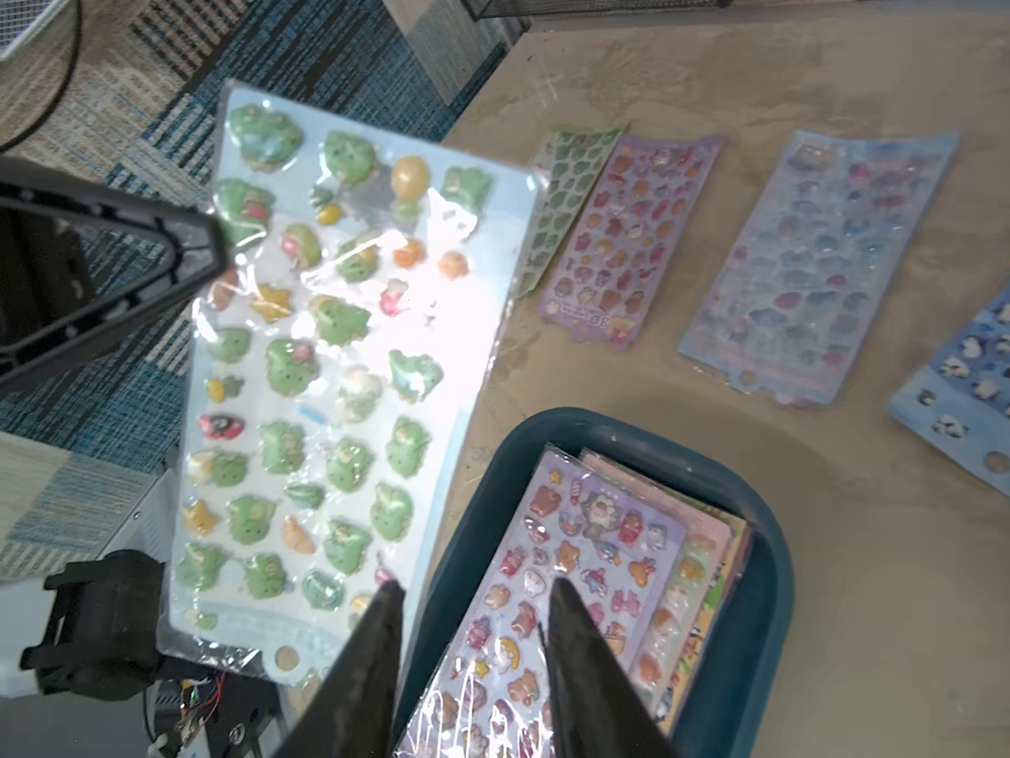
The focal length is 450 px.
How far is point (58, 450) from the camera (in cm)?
57.3
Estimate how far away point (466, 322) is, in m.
0.145
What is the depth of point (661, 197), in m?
0.397
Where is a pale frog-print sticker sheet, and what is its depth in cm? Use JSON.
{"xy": [326, 371], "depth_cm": 15.3}
